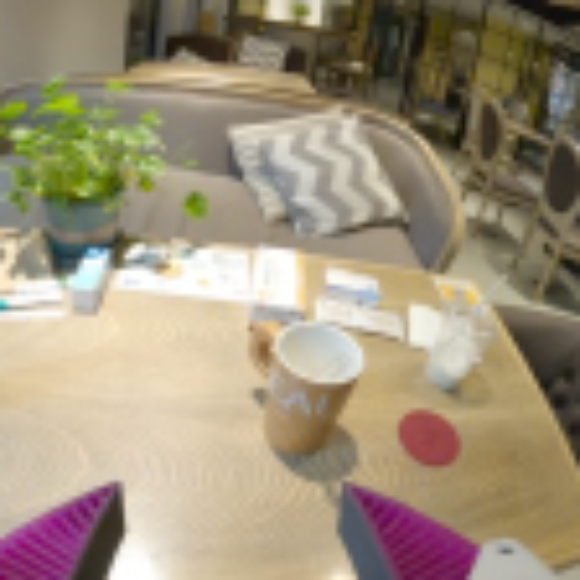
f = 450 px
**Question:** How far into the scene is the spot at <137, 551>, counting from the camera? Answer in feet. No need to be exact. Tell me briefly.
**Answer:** Close to 1 foot.

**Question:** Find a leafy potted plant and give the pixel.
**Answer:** <85, 152>

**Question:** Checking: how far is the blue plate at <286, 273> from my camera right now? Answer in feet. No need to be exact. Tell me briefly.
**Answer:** I don't see any blue plate in this image.

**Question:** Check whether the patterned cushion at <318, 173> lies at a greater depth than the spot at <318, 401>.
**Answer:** Yes.

